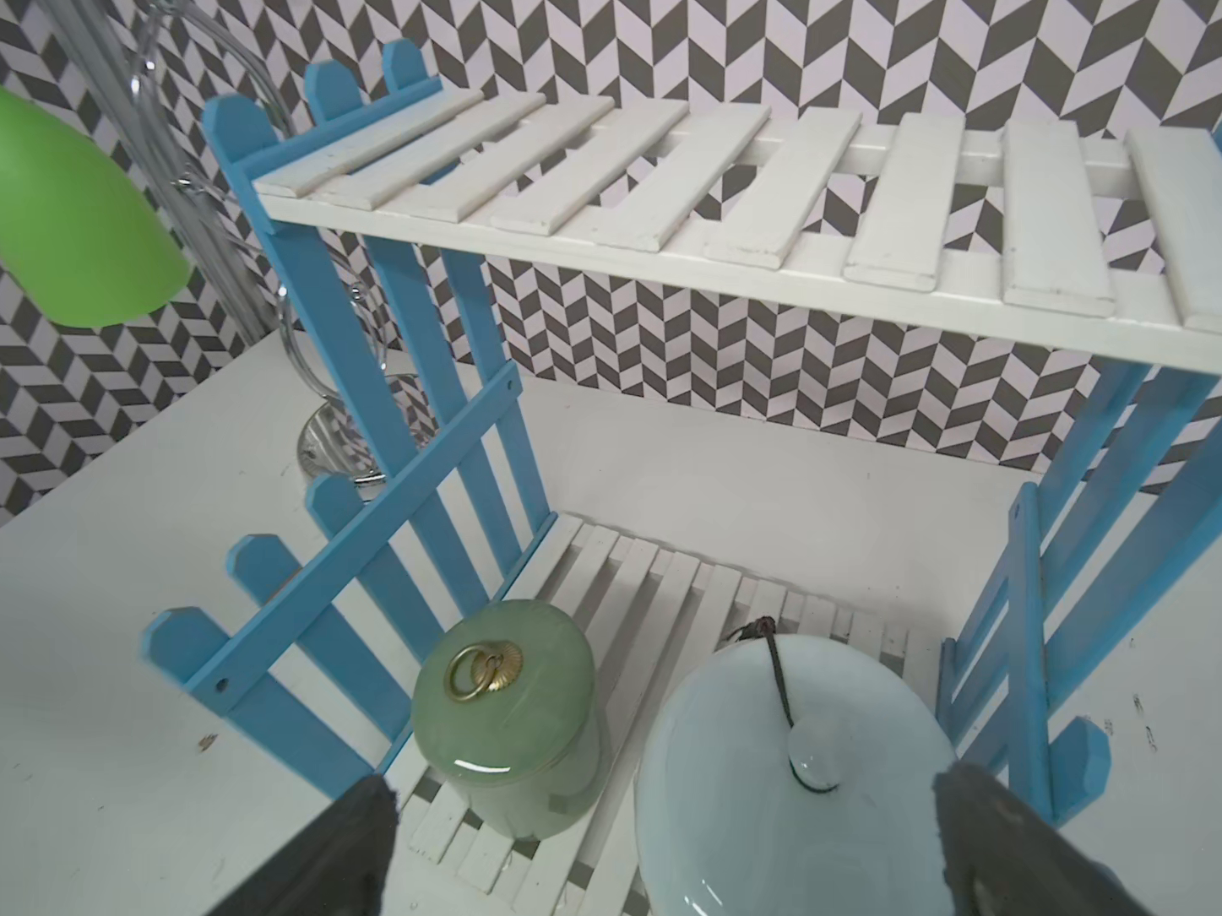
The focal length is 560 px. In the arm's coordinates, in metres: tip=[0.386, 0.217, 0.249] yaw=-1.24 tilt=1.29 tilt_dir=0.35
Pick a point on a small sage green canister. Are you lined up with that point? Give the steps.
Small sage green canister: pixel (508, 718)
Going straight down, the gripper lands: below the picture
Gap right in the picture ≈ -0.065 m
Gap up in the picture ≈ 0.073 m
Picture right, in the arm's axes = (cos(yaw), sin(yaw)) = (cos(-1.24), sin(-1.24)) = (0.325, -0.946)
Picture up, in the arm's axes = (-sin(yaw), cos(yaw)) = (0.946, 0.325)
Move = gap right · picture right + gap up · picture up = -0.065 · (0.325, -0.946) + 0.073 · (0.946, 0.325) = (0.048, 0.085) m
New position = tip + move = (0.386, 0.217) + (0.048, 0.085) = (0.434, 0.302) m
Distance to move = √(0.048² + 0.085²) = 0.098 m
Lined up (within 0.02 m)? 0.098 ≥ 0.02, so no
